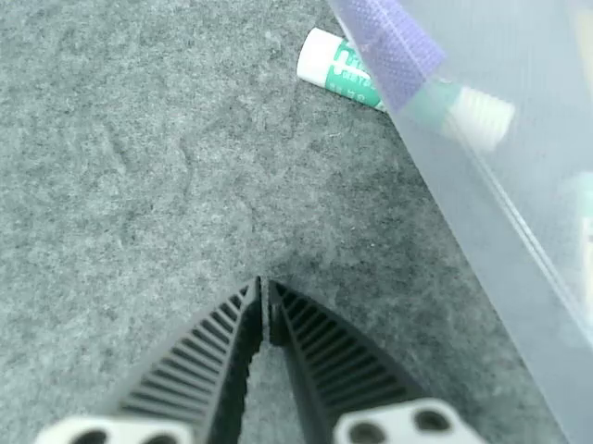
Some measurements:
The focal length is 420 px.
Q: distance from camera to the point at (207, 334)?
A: Around 10.4 centimeters
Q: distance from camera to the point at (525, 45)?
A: Around 17.5 centimeters
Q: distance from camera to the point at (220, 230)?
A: Around 16.3 centimeters
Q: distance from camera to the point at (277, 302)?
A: Around 12.1 centimeters
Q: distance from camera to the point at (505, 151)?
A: Around 17.7 centimeters
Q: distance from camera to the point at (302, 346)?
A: Around 10.1 centimeters
